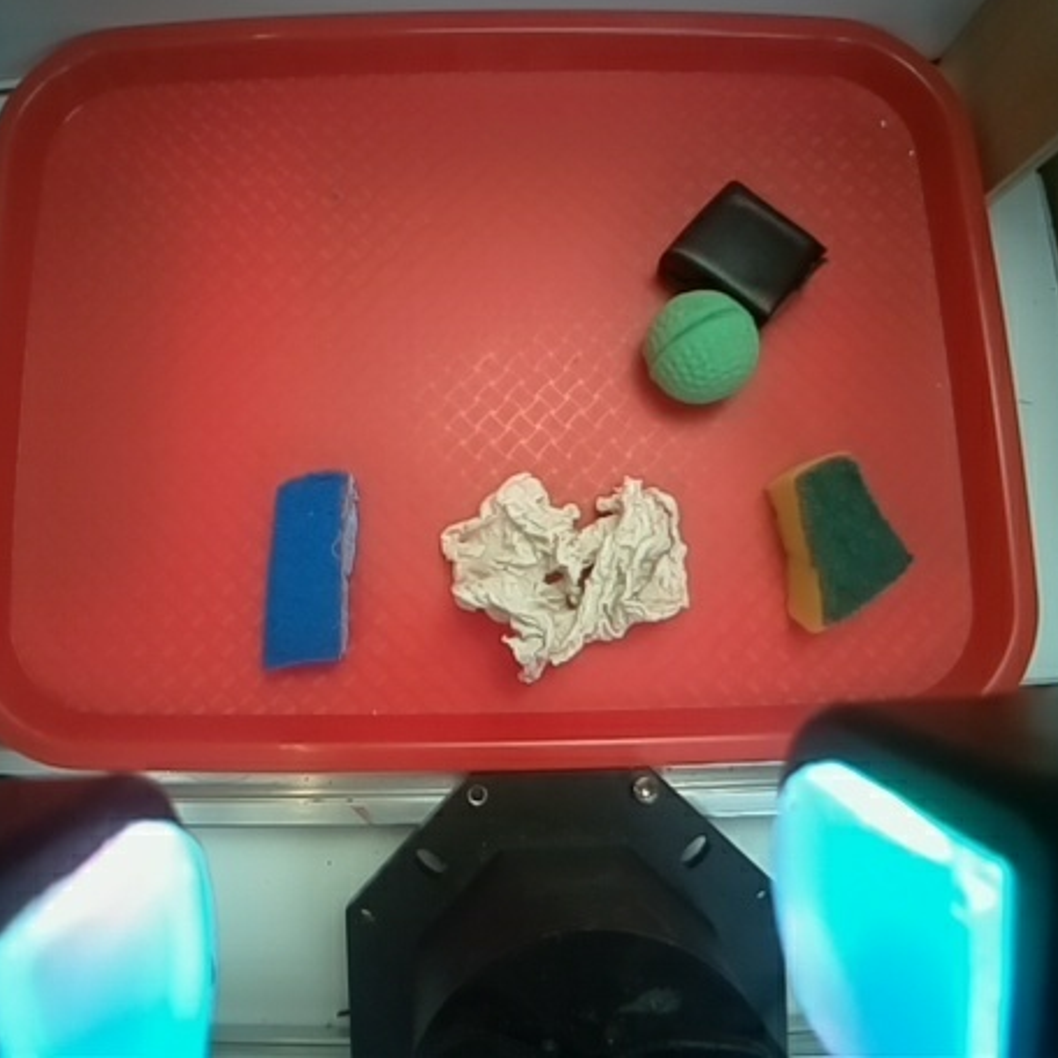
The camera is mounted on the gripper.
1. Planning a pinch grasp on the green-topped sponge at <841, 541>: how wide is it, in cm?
3.9
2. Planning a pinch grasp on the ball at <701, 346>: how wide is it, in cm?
4.1
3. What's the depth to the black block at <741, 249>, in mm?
288
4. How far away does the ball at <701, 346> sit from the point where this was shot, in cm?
27.1
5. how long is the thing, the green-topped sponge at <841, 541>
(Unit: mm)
56
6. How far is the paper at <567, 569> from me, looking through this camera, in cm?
27.5
